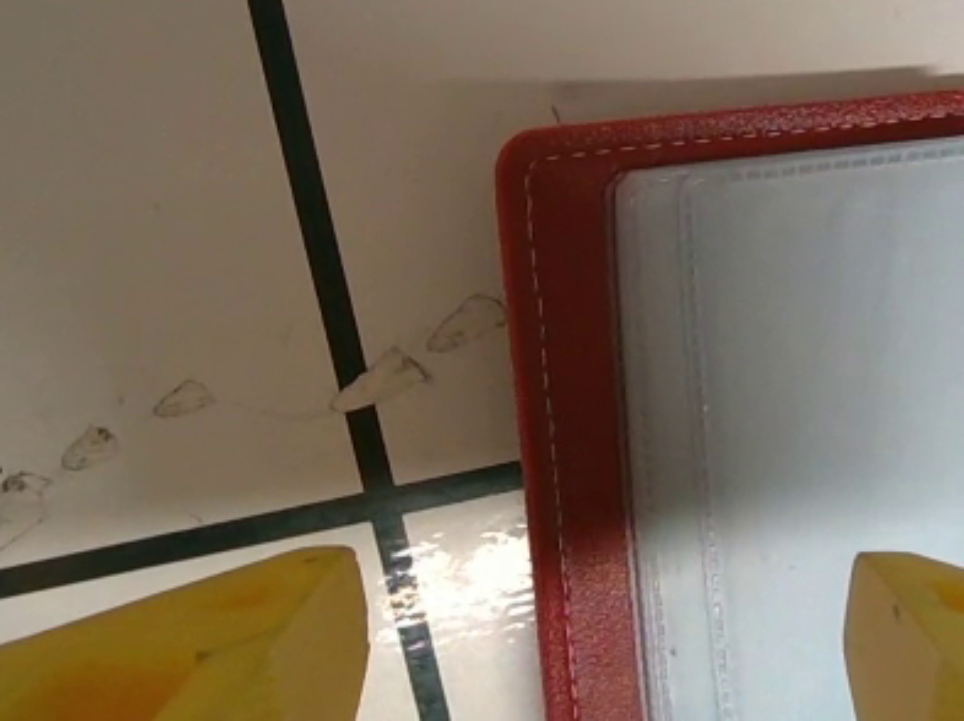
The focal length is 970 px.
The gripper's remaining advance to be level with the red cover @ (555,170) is 3.9 cm.
